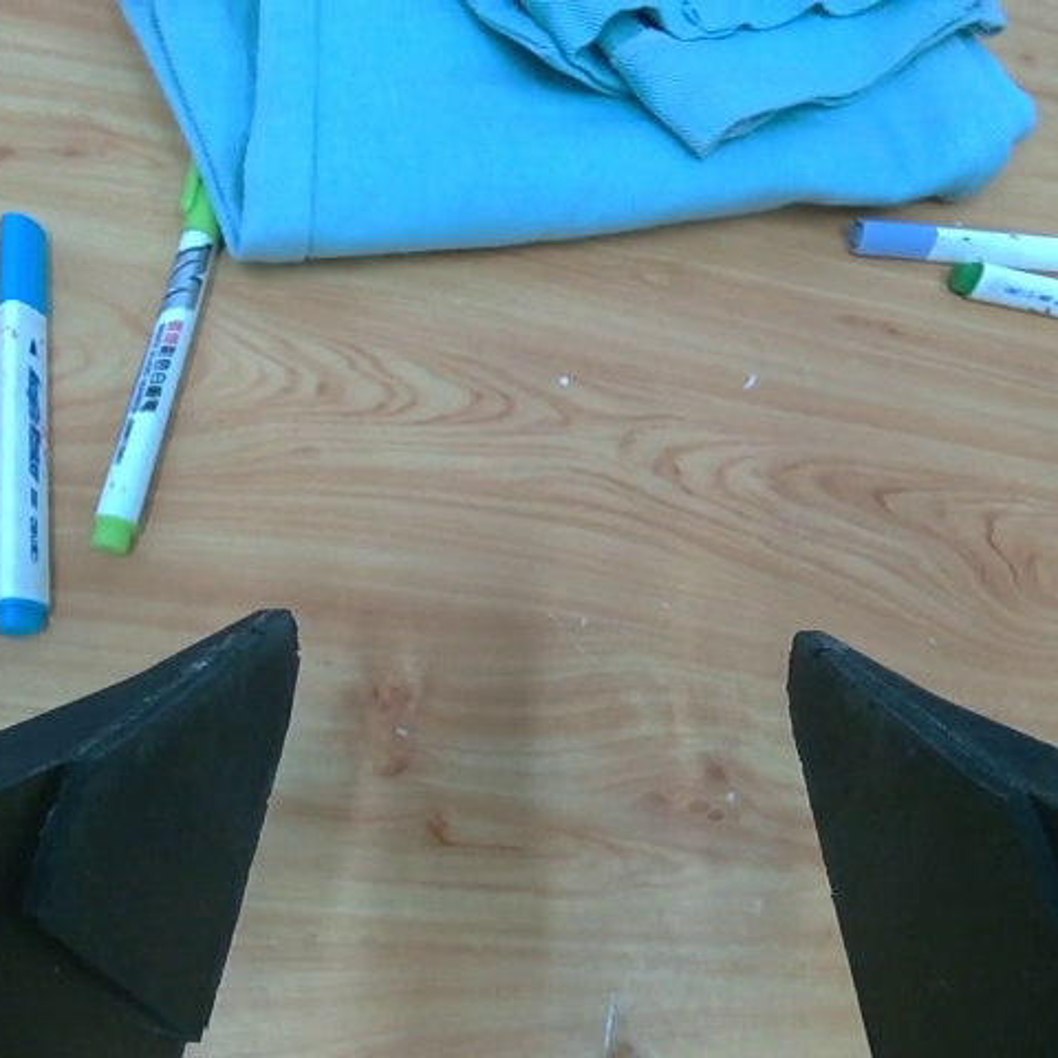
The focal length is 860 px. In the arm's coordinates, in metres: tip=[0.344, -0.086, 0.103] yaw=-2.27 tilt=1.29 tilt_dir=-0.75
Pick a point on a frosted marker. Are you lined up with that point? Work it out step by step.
Frosted marker: pixel (162, 373)
Spot straight below the gripper: (476, 738)
Error right in the image ≈ -0.095 m
Error up in the image ≈ 0.091 m
Image right, in the arm's axes = (cos(yaw), sin(yaw)) = (cos(-2.27), sin(-2.27)) = (-0.644, -0.765)
Image up, in the arm's axes = (-sin(yaw), cos(yaw)) = (0.765, -0.644)
Move = error right · image right + error up · image up = -0.095 · (-0.644, -0.765) + 0.091 · (0.765, -0.644) = (0.131, 0.014) m
Goal = tip + move = (0.344, -0.086) + (0.131, 0.014) = (0.475, -0.072) m
Distance to move = √(0.131² + 0.014²) = 0.132 m
Lined up (within 0.02 m)? 0.132 ≥ 0.02, so no
